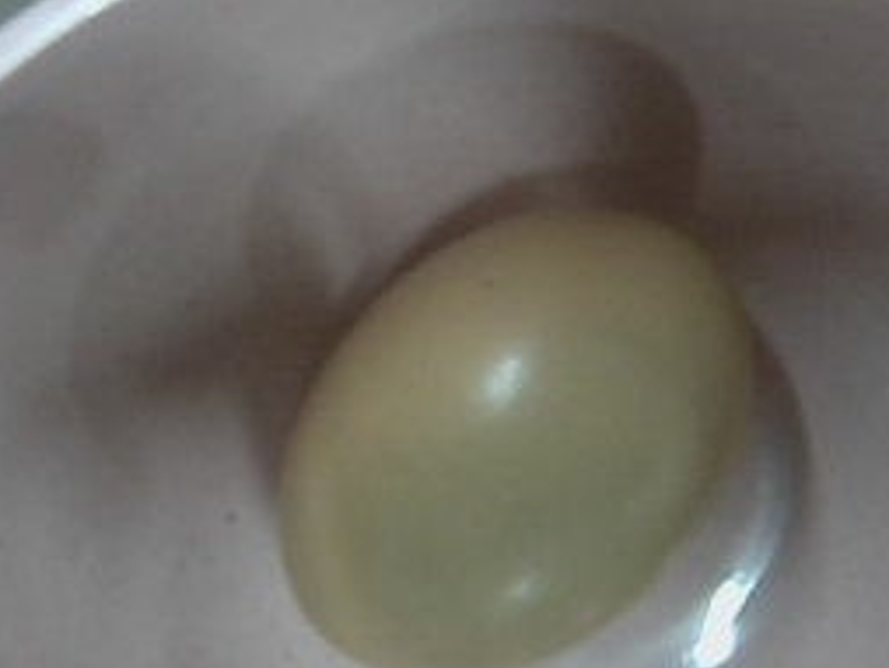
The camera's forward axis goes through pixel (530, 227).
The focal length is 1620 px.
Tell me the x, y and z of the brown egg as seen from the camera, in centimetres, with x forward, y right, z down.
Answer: (16.3, -0.1, 2.2)
